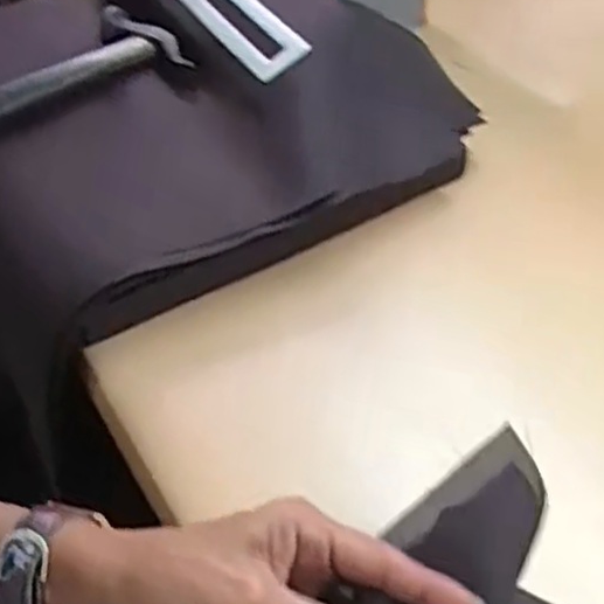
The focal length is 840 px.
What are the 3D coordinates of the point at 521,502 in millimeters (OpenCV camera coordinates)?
(85, 78, 328)

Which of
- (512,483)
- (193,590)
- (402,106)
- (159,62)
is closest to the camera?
(193,590)

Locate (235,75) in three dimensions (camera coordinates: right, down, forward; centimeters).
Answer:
(-4.9, -16.5, 61.4)

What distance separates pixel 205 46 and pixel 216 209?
153 mm

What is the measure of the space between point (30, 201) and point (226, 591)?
1.268 ft

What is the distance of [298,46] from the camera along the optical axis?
58.9 cm

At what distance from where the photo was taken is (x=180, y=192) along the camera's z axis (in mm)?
583

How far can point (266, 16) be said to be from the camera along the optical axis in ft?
2.02

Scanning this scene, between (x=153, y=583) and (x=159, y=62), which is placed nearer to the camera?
(x=153, y=583)

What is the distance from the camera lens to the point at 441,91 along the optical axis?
0.60 metres

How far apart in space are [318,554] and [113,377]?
0.758ft

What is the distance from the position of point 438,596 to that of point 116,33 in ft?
1.76

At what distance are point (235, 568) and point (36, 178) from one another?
0.40 metres

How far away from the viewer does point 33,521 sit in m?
0.33

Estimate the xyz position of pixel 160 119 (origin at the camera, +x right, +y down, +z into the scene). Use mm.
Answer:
(-105, -135, 623)

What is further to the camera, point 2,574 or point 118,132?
point 118,132

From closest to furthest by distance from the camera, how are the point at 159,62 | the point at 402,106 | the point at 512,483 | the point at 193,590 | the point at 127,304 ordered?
the point at 193,590 < the point at 512,483 < the point at 127,304 < the point at 402,106 < the point at 159,62

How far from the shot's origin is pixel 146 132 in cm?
62.0

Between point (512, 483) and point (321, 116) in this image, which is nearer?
point (512, 483)

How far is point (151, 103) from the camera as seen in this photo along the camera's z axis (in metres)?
0.63

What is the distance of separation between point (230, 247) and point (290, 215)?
0.149 feet

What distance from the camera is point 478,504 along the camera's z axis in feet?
1.09

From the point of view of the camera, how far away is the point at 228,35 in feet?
2.06
